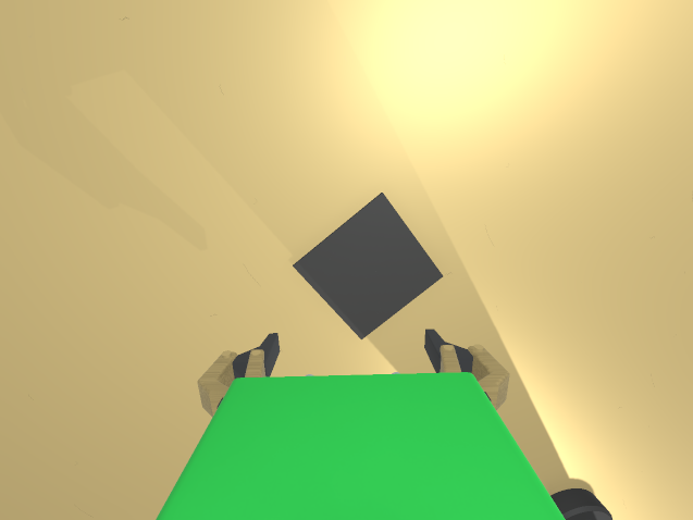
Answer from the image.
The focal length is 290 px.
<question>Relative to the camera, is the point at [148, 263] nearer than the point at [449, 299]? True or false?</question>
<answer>True</answer>
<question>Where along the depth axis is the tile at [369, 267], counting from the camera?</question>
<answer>20.2cm</answer>
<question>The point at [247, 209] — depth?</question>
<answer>18.3cm</answer>
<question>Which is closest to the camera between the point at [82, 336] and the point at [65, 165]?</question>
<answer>The point at [65, 165]</answer>
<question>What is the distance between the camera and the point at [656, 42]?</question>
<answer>18.8cm</answer>
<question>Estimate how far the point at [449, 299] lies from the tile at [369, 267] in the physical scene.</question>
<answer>7.1cm</answer>
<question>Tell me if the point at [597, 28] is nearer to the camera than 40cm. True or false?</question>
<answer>True</answer>
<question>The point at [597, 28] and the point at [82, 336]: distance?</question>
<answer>38.6cm</answer>
